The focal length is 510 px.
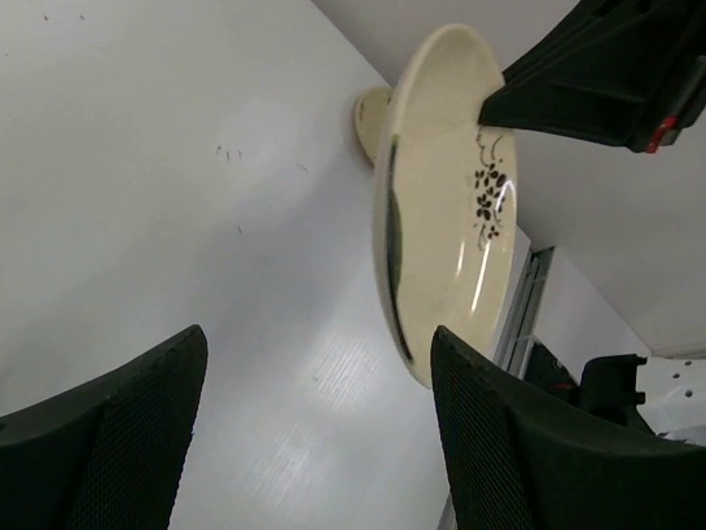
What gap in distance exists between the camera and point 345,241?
565 millimetres

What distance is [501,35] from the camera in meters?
0.639

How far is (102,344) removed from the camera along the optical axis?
1.250 feet

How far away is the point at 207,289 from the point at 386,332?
0.670 feet

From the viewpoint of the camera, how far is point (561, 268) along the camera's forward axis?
79.9 centimetres

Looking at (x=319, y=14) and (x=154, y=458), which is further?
(x=319, y=14)

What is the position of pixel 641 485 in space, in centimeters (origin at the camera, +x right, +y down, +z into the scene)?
(2.7, 2.0, 4.7)

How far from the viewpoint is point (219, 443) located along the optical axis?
16.05 inches

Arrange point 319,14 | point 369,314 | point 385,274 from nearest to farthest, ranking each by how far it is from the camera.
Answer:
point 385,274, point 369,314, point 319,14

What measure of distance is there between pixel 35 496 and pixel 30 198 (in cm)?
39.4

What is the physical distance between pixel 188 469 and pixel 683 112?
39.6 cm

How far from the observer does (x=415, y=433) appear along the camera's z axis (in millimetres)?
531

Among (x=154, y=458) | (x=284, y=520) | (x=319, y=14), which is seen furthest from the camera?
(x=319, y=14)

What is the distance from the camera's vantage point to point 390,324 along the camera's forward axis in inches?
6.82

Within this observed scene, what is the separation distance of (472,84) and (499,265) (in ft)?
0.310

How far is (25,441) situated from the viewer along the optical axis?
67 millimetres

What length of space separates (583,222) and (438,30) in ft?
2.164

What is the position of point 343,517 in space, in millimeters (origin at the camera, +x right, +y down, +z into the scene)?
(-8, 227, 450)

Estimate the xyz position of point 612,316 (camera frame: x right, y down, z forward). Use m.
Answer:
(0.426, 0.086, 0.845)

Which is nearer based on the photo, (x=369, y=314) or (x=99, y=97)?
(x=99, y=97)

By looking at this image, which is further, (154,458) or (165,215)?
(165,215)

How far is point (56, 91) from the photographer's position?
0.428 m

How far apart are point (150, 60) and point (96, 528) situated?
50.7 centimetres
